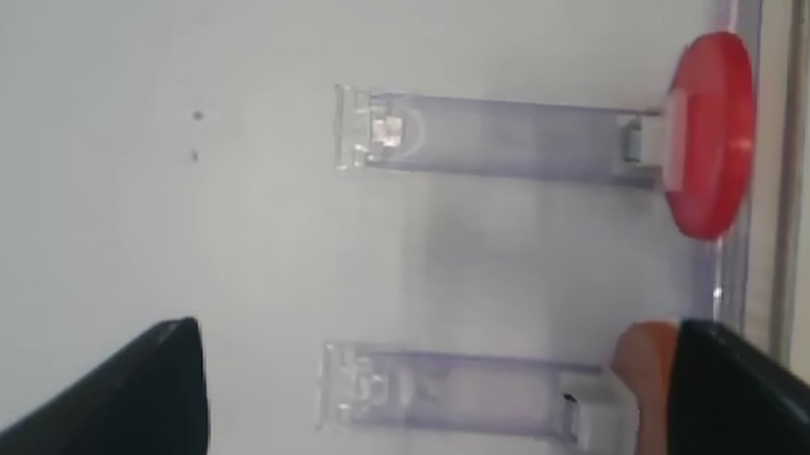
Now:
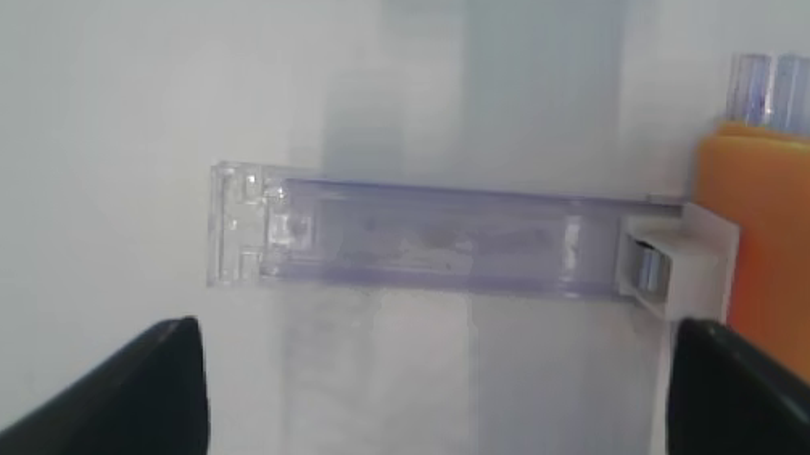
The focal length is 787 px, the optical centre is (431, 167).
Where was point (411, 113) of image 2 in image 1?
out of view
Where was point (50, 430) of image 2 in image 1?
on the gripper
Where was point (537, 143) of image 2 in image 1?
out of view
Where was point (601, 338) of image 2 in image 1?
out of view
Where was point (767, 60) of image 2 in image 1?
out of view
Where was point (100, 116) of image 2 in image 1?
out of view
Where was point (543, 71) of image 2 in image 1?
out of view
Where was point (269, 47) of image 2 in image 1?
out of view
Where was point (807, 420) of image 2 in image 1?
on the gripper
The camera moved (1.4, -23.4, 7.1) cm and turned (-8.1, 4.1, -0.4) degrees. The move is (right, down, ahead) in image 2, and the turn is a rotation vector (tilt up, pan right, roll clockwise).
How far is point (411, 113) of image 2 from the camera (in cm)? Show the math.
In image 1: out of view, so can't triangulate
Depth ~ 25.5 cm
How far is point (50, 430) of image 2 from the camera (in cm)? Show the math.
In image 1: it moves with the camera, so can't triangulate
Depth ~ 8.5 cm
